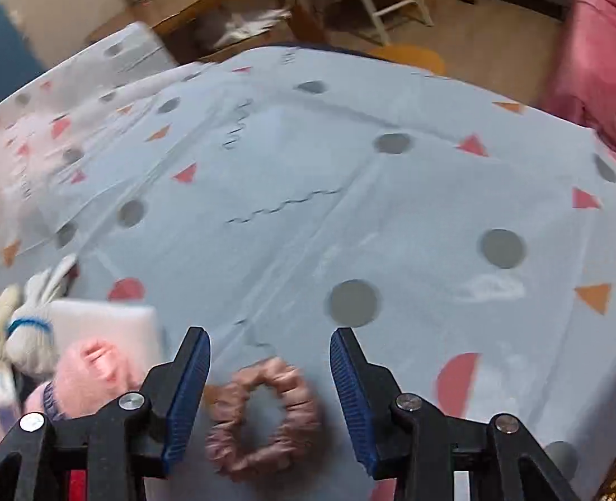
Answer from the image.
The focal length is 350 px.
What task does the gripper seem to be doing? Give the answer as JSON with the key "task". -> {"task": "reaching for the ring-shaped fabric item on the table"}
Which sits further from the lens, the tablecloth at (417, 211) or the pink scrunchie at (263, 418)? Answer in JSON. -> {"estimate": "tablecloth"}
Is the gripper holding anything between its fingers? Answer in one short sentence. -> No, there is nothing between its fingers.
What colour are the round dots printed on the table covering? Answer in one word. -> Grey
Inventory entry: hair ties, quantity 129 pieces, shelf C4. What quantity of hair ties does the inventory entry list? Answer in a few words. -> 129 pieces
